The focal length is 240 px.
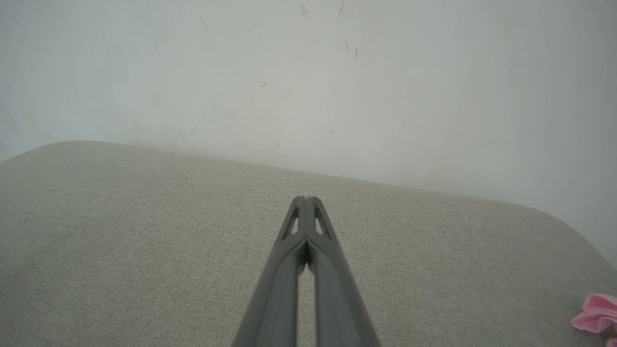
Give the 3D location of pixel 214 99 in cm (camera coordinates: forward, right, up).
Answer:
(56.5, -22.2, 17.4)

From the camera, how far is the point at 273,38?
0.465 metres

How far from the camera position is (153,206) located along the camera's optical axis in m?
0.310

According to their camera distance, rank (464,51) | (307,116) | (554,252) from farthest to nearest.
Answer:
(307,116), (464,51), (554,252)

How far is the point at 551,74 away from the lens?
0.396 meters

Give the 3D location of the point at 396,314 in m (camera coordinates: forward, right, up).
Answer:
(0.211, 0.081, -0.128)

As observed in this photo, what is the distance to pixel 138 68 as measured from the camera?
0.559m

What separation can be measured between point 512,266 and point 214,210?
0.369 metres

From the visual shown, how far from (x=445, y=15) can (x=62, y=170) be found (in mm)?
672

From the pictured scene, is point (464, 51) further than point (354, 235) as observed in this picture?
Yes

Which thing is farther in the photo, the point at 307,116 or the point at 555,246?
the point at 307,116

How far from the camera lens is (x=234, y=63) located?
508mm

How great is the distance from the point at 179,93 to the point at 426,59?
550 millimetres

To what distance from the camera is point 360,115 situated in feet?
1.696

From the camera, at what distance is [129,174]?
0.369 meters

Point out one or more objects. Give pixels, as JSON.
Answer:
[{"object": "pink garment", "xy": [596, 313]}]

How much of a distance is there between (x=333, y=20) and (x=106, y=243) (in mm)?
479

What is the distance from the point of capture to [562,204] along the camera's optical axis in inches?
20.38
